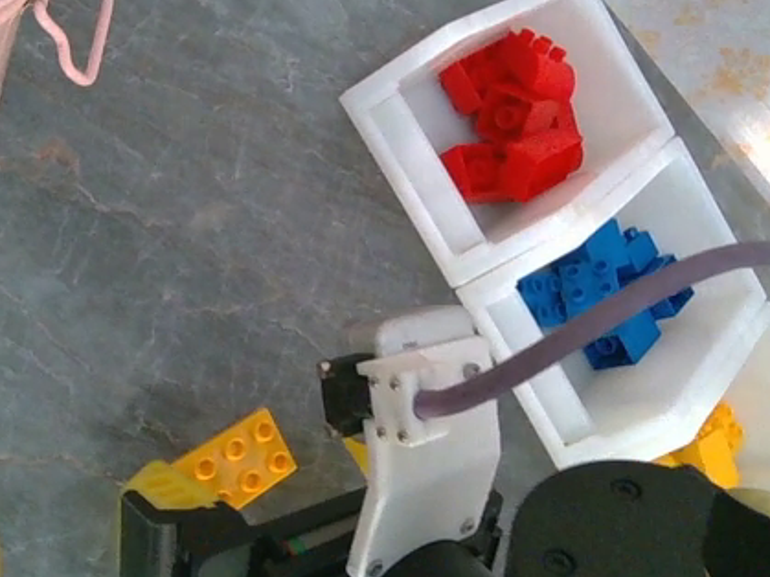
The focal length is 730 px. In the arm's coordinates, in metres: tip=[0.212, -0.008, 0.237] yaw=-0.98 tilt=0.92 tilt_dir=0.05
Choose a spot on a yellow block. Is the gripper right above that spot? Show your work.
Yellow block: pixel (245, 462)
Where the gripper would land: (21, 502)
Gap right in the image ≈ 0.090 m
Gap up in the image ≈ 0.016 m
Image right, in the arm's axes = (cos(yaw), sin(yaw)) = (cos(-0.98), sin(-0.98)) = (0.557, -0.830)
Image up, in the arm's axes = (-sin(yaw), cos(yaw)) = (0.830, 0.557)
Move = gap right × image right + gap up × image up = 0.090 × (0.557, -0.830) + 0.016 × (0.830, 0.557) = (0.063, -0.066) m
Target = tip + move = (0.212, -0.008) + (0.063, -0.066) = (0.275, -0.074) m
Distance to move = √(0.063² + (-0.066)²) = 0.091 m
Lined up (within 0.02 m)? 0.091 ≥ 0.02, so no
